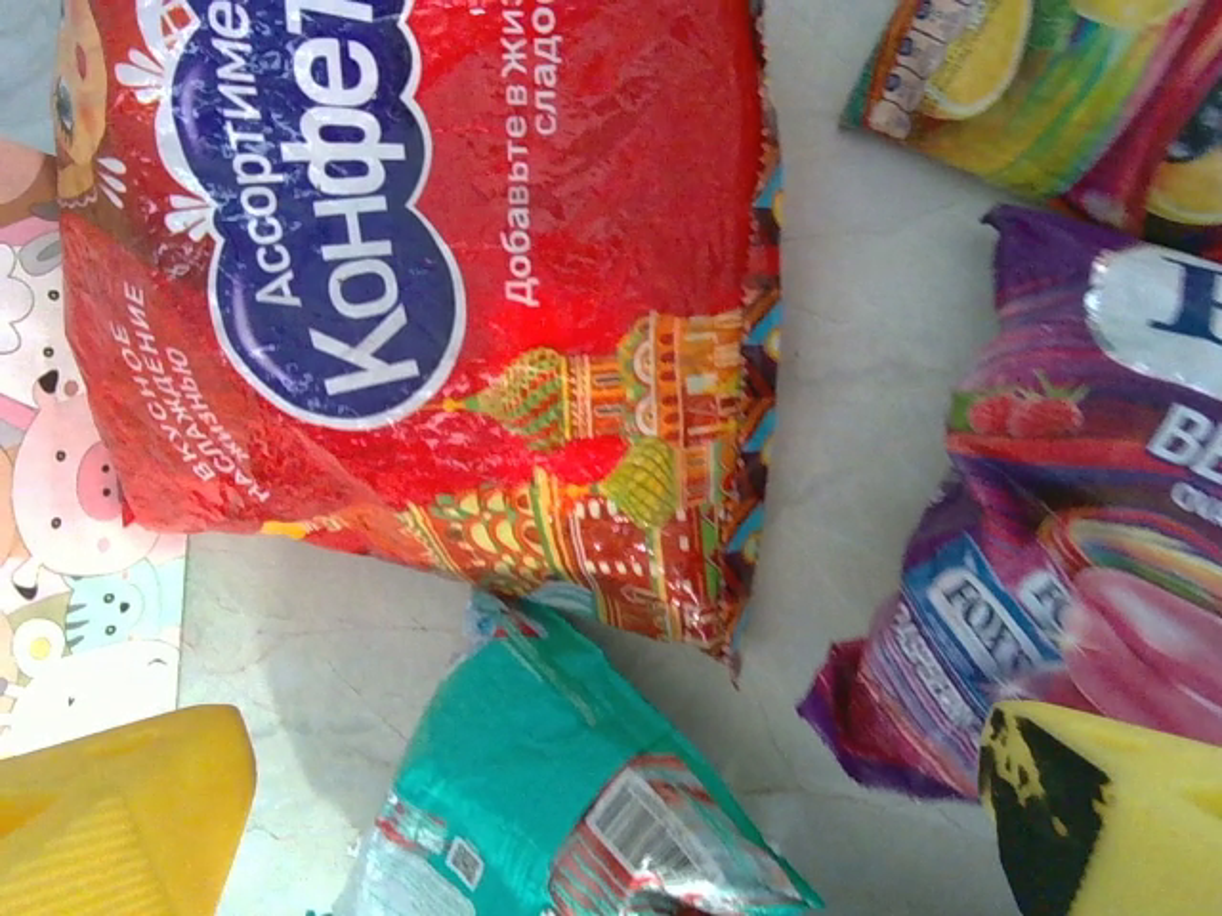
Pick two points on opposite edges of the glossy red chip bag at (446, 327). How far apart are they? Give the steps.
Physical size ≈ 19.2 cm
Edge pixels: (71, 327), (776, 327)
Apparent size = 776 - 71 = 705 px
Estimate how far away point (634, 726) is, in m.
0.21
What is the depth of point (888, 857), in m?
0.21
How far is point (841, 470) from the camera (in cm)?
21.3
